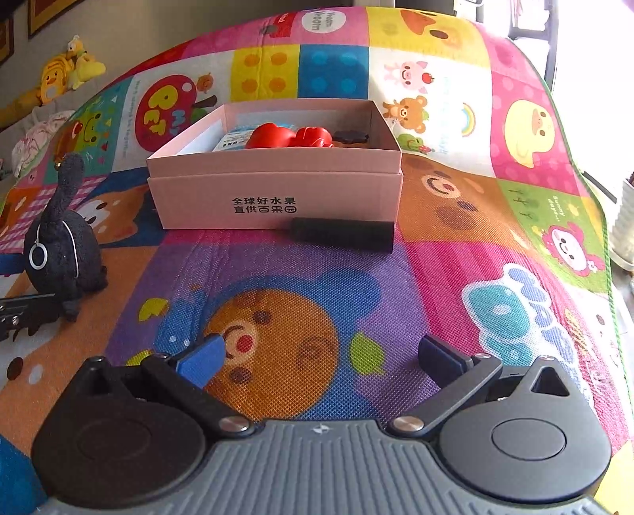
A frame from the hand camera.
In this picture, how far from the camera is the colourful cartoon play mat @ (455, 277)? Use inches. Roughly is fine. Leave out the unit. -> 7
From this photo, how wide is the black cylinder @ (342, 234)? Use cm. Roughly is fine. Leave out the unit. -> 2
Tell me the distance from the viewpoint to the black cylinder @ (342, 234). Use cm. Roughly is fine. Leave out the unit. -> 21
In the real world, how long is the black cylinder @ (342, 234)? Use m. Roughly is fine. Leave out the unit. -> 0.08
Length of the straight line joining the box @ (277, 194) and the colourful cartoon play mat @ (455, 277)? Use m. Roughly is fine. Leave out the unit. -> 0.14
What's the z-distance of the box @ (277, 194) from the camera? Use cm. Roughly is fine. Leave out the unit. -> 21
